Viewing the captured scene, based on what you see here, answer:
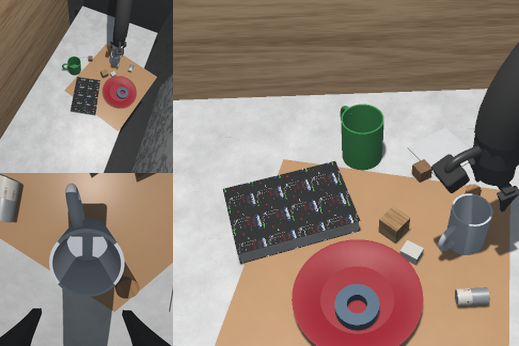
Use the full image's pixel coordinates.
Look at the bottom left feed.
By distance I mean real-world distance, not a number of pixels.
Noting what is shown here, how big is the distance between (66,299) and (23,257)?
0.349 ft

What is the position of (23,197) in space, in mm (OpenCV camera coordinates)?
(-84, -82, 173)

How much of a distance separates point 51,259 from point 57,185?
0.108 metres

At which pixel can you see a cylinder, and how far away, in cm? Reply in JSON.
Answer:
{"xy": [127, 284], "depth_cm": 14.8}

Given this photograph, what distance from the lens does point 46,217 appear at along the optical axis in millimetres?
183

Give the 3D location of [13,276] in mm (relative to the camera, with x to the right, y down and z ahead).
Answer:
(-129, 30, 225)

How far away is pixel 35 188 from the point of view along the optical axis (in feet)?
0.552

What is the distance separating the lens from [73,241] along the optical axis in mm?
191

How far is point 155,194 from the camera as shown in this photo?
0.557 ft

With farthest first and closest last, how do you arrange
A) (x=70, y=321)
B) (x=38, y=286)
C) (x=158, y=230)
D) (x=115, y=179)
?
(x=70, y=321), (x=38, y=286), (x=158, y=230), (x=115, y=179)

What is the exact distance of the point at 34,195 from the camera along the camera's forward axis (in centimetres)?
17.2

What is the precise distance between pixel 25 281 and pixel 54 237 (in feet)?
0.328

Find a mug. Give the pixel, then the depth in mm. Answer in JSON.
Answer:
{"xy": [85, 253], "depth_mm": 198}

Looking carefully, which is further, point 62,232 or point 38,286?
point 38,286

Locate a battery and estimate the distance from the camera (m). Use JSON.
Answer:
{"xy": [4, 198], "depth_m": 0.151}

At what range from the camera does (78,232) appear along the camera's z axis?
0.340ft

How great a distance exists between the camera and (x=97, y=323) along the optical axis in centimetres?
26.4

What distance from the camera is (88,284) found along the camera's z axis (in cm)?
14.2

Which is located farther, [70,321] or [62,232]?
[70,321]

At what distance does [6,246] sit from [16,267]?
0.038 m
